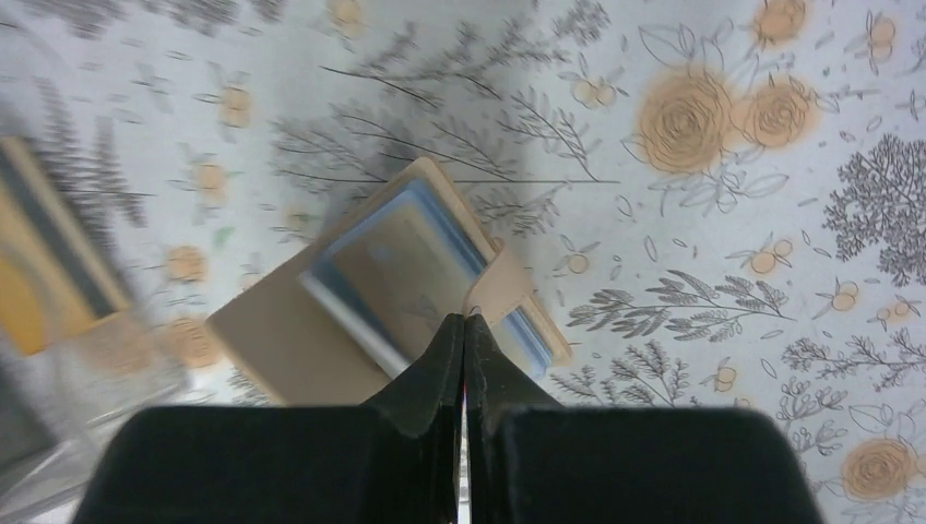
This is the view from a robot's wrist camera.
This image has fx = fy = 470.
[INFO] fingertips to the beige leather wallet at (294, 349): 6 cm.
